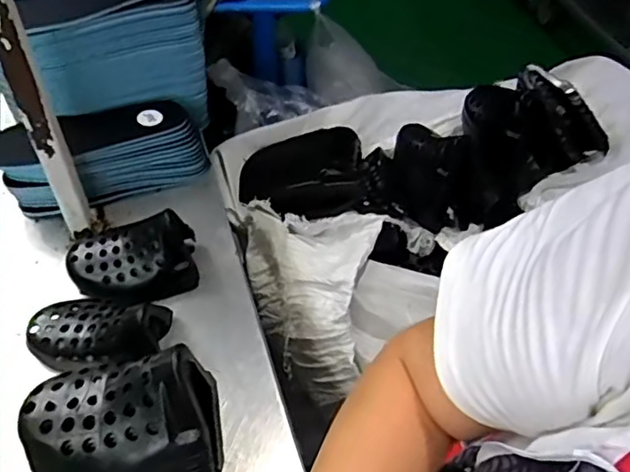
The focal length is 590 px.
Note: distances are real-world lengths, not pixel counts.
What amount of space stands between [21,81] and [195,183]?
0.24m

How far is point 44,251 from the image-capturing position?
0.62 metres

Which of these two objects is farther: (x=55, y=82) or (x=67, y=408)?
(x=55, y=82)

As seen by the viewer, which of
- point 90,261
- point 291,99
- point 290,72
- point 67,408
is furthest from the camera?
point 290,72

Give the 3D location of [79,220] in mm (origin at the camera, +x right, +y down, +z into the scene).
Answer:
(-238, -16, 601)

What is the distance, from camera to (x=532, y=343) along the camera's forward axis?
0.26 meters

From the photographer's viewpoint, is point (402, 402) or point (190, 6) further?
point (190, 6)

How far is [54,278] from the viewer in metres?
0.59

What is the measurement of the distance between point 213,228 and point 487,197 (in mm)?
379

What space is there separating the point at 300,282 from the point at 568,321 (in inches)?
20.23

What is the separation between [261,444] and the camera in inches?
20.12

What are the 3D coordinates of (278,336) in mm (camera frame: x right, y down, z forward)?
(-47, 130, 759)

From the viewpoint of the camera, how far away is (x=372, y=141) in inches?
36.37

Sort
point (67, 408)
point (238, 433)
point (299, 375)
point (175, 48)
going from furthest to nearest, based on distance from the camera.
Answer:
1. point (299, 375)
2. point (175, 48)
3. point (238, 433)
4. point (67, 408)

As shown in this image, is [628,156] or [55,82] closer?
[55,82]

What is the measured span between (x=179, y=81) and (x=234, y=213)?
201mm

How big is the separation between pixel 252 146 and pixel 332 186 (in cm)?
17.3

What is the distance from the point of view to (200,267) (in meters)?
0.62

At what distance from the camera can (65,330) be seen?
20.59 inches

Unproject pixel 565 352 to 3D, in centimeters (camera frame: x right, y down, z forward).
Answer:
(10.2, 4.7, 23.8)

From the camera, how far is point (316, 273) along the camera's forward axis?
73.2 cm

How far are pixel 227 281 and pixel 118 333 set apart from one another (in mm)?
141

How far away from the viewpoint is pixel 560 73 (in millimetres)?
993
